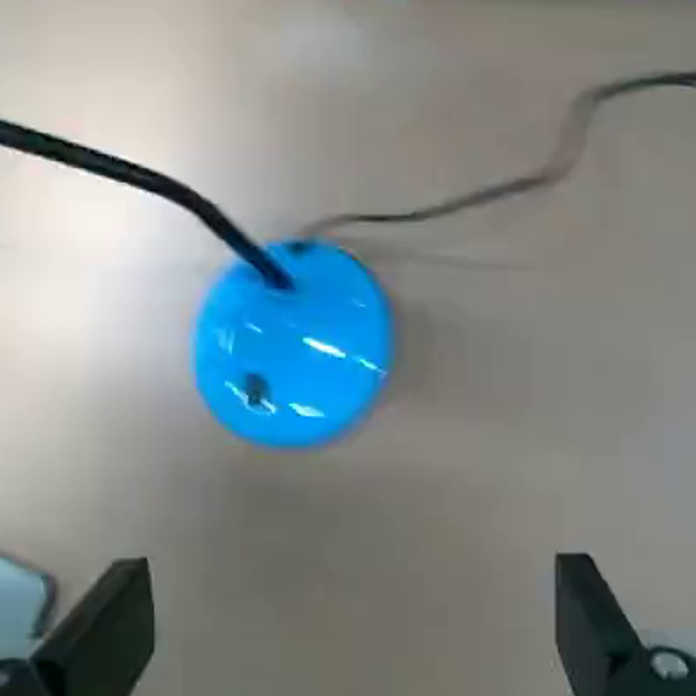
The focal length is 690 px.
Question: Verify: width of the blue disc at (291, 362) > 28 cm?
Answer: no

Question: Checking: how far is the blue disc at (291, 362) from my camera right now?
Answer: 41.8 cm

